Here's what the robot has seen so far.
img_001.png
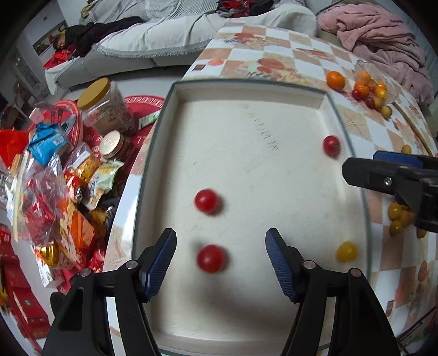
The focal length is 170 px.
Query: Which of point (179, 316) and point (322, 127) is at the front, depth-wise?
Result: point (179, 316)
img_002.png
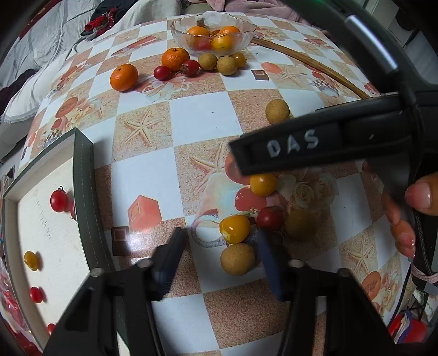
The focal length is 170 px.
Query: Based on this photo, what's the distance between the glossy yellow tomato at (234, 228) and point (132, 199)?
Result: approx. 3.6 inches
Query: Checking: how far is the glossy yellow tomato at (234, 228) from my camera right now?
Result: approx. 4.5 inches
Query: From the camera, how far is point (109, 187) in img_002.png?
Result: approx. 5.3 inches
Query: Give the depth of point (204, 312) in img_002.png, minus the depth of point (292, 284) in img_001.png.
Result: 1.7 inches
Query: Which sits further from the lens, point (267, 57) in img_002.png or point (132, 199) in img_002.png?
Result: point (267, 57) in img_002.png
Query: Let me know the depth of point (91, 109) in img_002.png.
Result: approx. 6.4 inches
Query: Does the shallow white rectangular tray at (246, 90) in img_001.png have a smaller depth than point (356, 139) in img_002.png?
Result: no
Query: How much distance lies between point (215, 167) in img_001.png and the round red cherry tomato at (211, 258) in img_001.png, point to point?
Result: approx. 3.5 inches
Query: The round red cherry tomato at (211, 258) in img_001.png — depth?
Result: approx. 4.8 inches
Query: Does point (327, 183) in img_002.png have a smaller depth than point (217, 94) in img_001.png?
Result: yes
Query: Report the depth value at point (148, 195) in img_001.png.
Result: approx. 5.6 inches
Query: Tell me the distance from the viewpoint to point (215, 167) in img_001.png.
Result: approx. 6.7 inches
